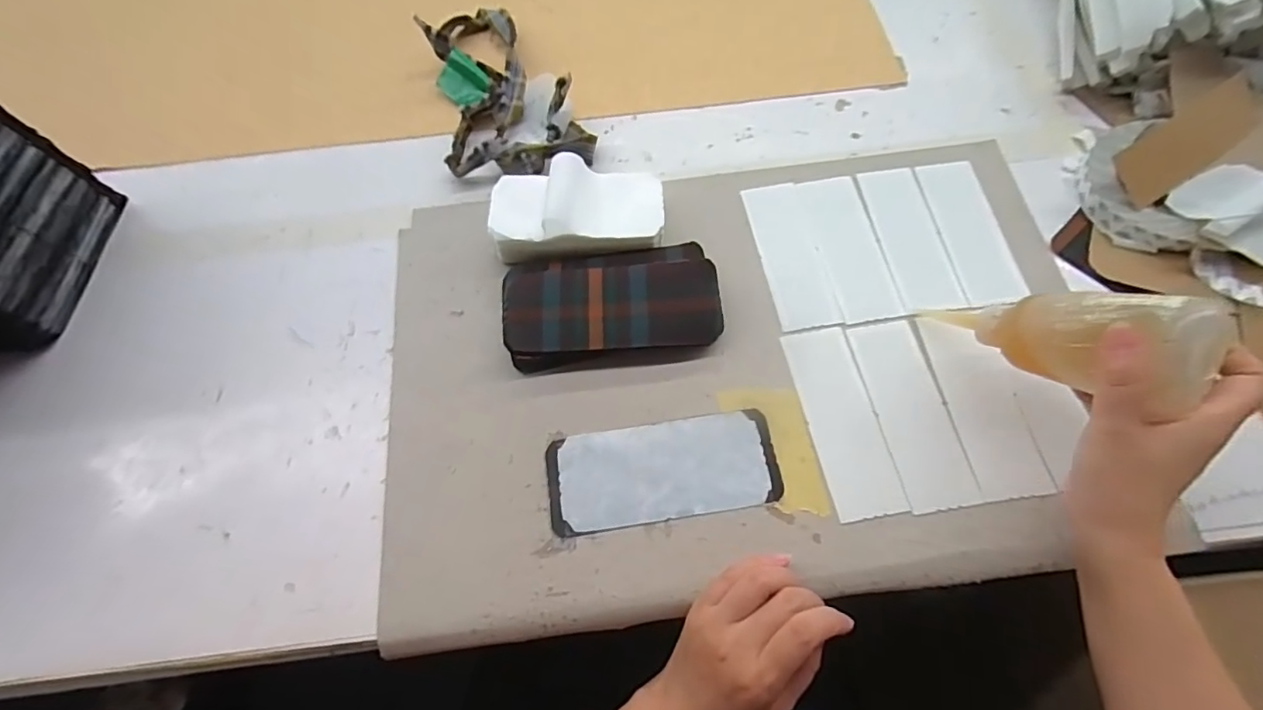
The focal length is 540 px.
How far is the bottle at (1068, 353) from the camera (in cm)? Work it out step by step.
Endpoints: (917, 314), (1237, 331)
Physical span ≈ 20.6 cm
Span in pixels = √((1237 - 917)² + (331 - 314)²) = 320 px
Depth = focal length · physical span / span in pixels = 540 · 20.6 / 320 = 34.8 cm
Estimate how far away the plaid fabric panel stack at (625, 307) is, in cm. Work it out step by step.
Endpoints: (502, 320), (719, 287)
Physical span ≈ 18.1 cm
Span in pixels = √((719 - 502)² + (320 - 287)²) = 219 px
Depth = focal length · physical span / span in pixels = 540 · 18.1 / 219 = 44.6 cm
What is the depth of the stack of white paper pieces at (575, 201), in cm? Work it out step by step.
Endpoints: (488, 214), (663, 193)
Physical span ≈ 15.4 cm
Span in pixels = √((663 - 488)² + (214 - 193)²) = 176 px
Depth = focal length · physical span / span in pixels = 540 · 15.4 / 176 = 47.2 cm
